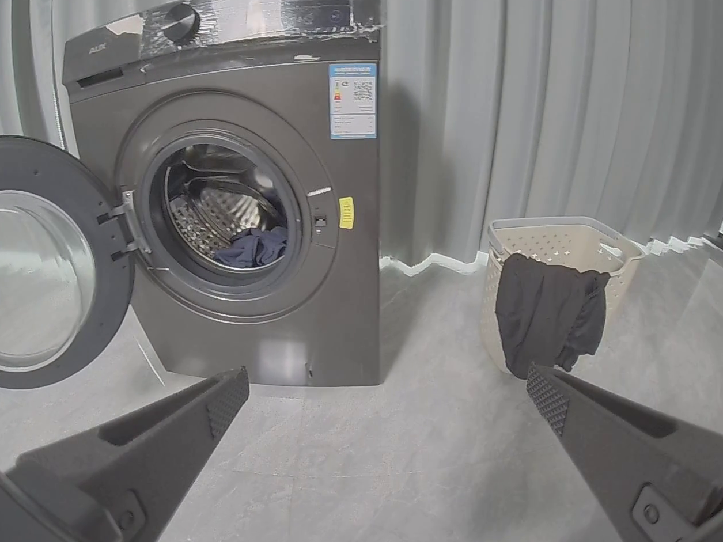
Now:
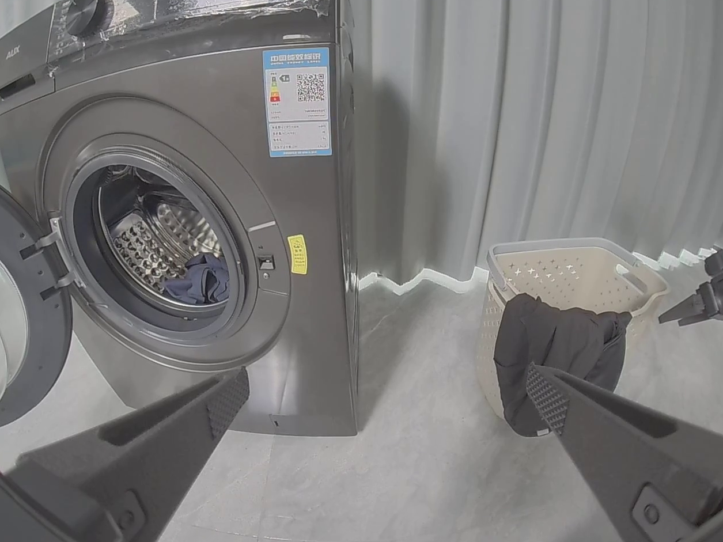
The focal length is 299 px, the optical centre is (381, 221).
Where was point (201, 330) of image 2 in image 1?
[254, 285]
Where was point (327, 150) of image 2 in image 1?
[373, 135]
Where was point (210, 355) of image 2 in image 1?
[260, 307]
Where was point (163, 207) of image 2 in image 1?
[205, 193]
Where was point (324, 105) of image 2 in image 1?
[372, 103]
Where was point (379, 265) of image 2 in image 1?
[392, 249]
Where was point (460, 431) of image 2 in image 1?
[468, 382]
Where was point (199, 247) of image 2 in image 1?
[242, 225]
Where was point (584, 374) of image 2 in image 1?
[571, 326]
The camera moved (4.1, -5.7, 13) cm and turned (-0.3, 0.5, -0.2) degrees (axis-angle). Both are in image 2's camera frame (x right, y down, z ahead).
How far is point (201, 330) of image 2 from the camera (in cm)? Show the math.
Match in image 1: (254, 285)
Lens distortion: too large to triangulate
Estimated depth ≈ 41.6 cm
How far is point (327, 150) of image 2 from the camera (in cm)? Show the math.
Match in image 1: (373, 135)
Lens distortion: small
Corrected for the turn = (373, 135) rotated by (0.3, -0.5, 0.2) degrees = (371, 133)
Parallax in x = 371 − 327 = 44 px
Pixels from centre = 371 − 381 = -10 px
Depth = (focal length × move right − pixels from centre × move ahead) ÷ parallax = (299 × 4.1 − (-10) × 13) ÷ 44 = (1225.9 − (-130)) ÷ 44 = 1355.9 ÷ 44 = 30.8 cm
